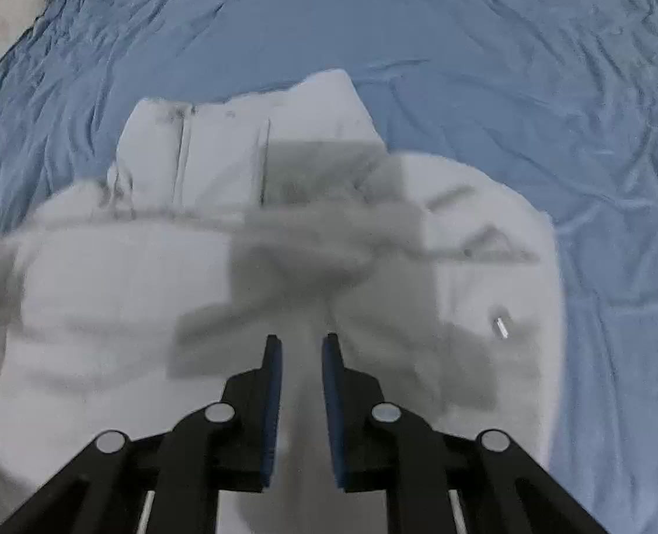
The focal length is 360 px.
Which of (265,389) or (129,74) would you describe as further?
(129,74)

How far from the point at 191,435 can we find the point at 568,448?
22.9 cm

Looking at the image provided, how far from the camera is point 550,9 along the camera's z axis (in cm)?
37.8

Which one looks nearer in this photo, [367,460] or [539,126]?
[367,460]

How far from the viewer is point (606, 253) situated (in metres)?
0.223

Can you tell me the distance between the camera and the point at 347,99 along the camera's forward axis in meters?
0.232

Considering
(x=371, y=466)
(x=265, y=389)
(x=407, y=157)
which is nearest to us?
(x=371, y=466)

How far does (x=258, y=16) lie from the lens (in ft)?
1.393

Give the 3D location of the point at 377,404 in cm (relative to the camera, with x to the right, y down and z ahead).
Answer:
(1.2, 3.3, 8.3)

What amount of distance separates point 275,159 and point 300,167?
0.018 meters

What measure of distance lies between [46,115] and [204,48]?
26.9 cm

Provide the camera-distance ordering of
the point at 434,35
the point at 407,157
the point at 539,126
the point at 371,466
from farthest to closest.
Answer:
the point at 434,35 > the point at 539,126 > the point at 407,157 > the point at 371,466

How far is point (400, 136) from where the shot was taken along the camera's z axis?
0.290 metres

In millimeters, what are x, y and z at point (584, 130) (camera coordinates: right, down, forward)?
(255, -129, 273)

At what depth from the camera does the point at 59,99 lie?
1.325 feet

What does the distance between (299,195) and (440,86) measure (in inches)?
8.39

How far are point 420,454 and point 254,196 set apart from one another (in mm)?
180

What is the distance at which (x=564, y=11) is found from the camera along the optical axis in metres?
0.375

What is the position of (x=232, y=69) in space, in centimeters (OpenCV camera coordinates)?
(-11.1, -23.3, 37.1)

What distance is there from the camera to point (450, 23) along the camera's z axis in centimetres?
36.9

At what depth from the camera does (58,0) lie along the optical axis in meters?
0.594

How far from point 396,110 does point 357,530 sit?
1.024ft

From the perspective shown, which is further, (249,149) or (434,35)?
(434,35)
